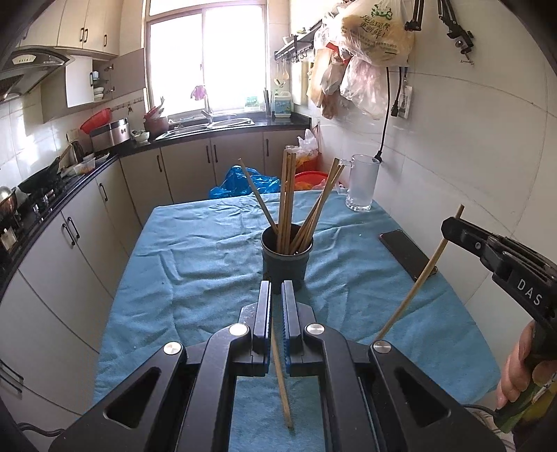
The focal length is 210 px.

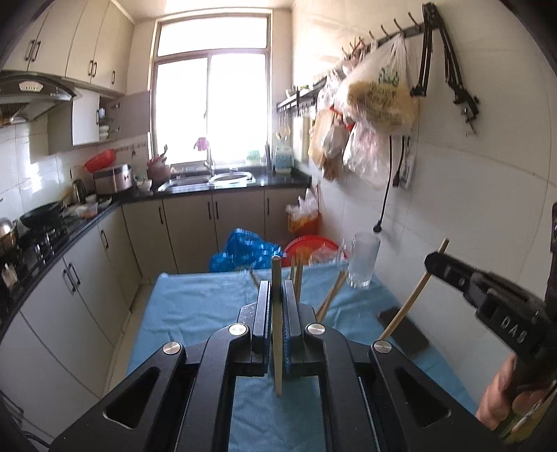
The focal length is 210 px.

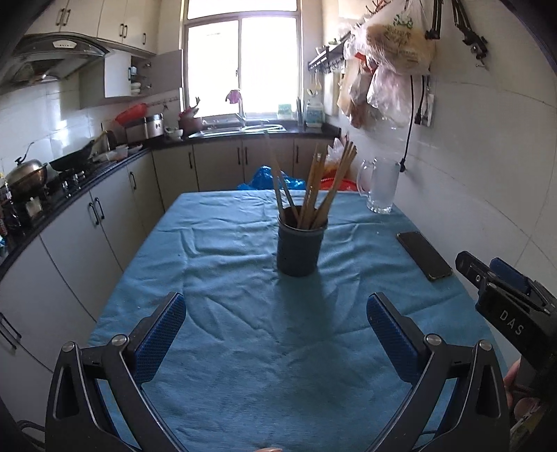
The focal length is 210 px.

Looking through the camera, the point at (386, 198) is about 0.561 metres away.
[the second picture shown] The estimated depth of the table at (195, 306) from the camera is 0.520 metres.
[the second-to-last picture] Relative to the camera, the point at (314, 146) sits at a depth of 1.179 metres.
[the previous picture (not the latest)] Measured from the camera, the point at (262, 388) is 0.325 metres away.
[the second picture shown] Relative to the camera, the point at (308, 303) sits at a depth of 0.555 metres.
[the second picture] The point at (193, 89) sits 1.590 metres from the camera.
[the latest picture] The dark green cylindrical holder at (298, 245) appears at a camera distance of 0.332 metres.
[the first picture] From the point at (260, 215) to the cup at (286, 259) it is 0.285 metres.
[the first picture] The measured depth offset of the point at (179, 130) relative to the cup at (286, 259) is 1.179 metres.
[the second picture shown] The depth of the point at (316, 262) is 1.044 metres.
